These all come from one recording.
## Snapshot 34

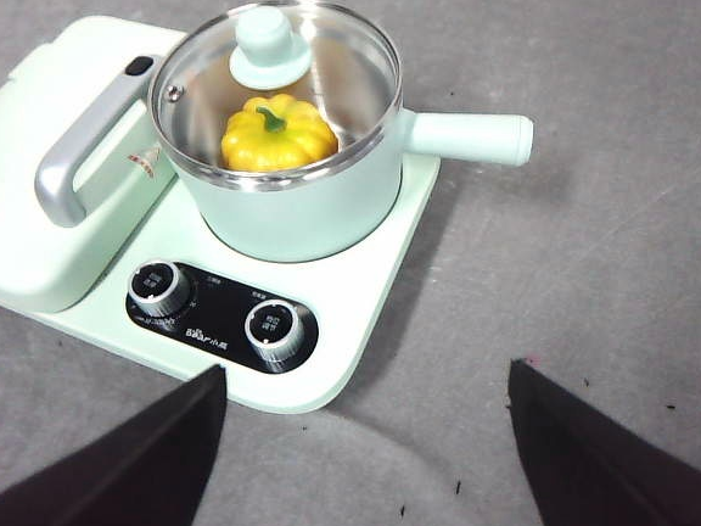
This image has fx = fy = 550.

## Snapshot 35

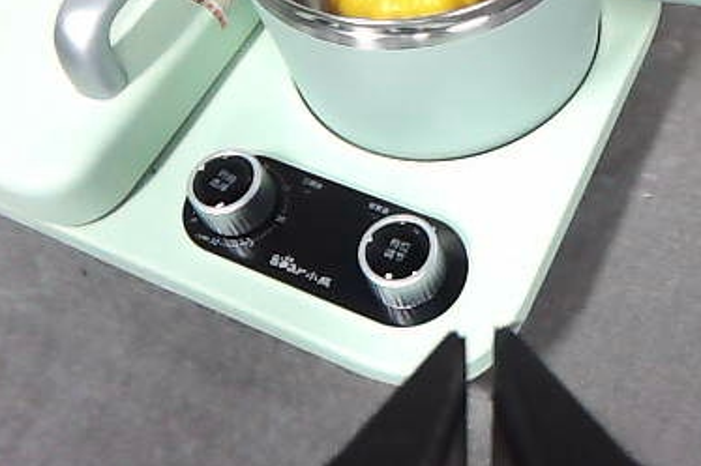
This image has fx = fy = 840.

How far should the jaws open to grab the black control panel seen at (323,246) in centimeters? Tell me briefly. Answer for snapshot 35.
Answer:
I'd estimate 4.9 centimetres.
